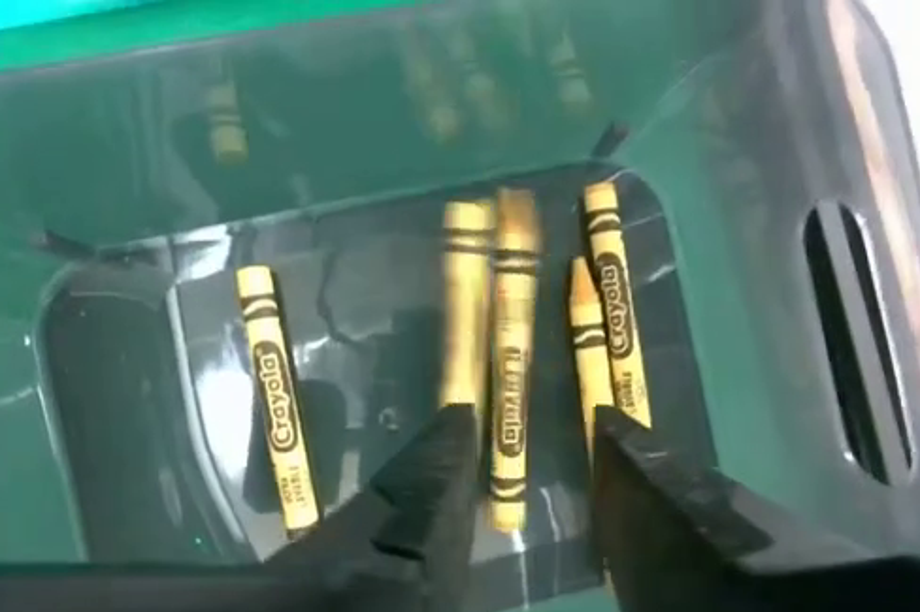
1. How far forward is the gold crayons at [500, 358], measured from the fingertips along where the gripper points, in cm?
The gold crayons at [500, 358]: 4.8 cm.
